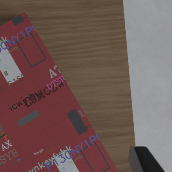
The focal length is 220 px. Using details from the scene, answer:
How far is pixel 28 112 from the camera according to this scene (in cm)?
20.0

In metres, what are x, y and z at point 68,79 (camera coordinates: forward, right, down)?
(0.222, -0.018, -0.007)

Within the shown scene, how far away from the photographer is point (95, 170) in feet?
0.683

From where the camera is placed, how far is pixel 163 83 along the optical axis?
0.233 meters

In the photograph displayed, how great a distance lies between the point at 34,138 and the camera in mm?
201

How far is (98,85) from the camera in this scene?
0.226 metres

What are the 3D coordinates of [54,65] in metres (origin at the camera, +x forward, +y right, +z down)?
(0.202, -0.030, -0.020)

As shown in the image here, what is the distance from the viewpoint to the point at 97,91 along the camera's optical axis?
0.226 meters

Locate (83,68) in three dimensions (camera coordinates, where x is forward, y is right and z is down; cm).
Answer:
(22.4, -0.3, -1.8)

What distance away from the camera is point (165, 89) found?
0.234 m

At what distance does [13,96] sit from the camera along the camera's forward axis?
0.198 meters

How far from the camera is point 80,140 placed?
20.6cm
